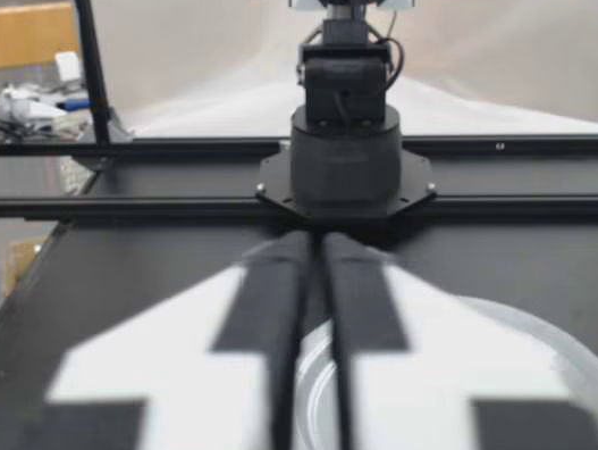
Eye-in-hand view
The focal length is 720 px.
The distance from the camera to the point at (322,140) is 0.759 meters.
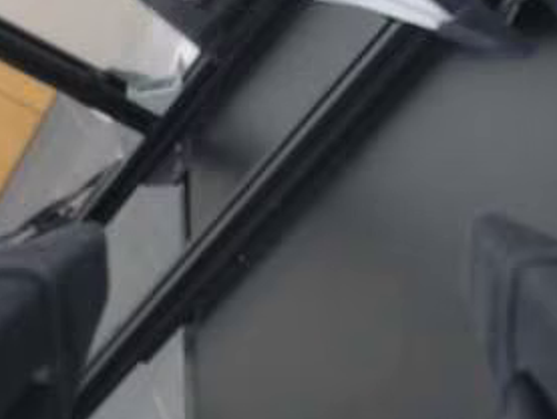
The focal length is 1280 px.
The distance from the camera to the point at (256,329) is 0.661 meters.
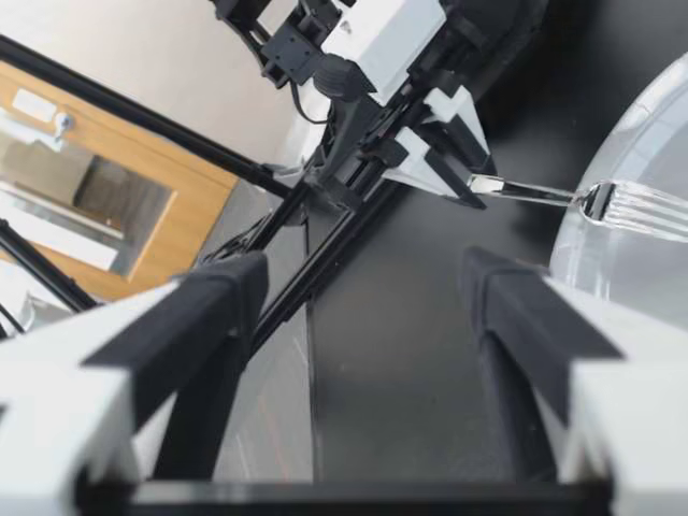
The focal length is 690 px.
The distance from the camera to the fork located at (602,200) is 0.399 meters.
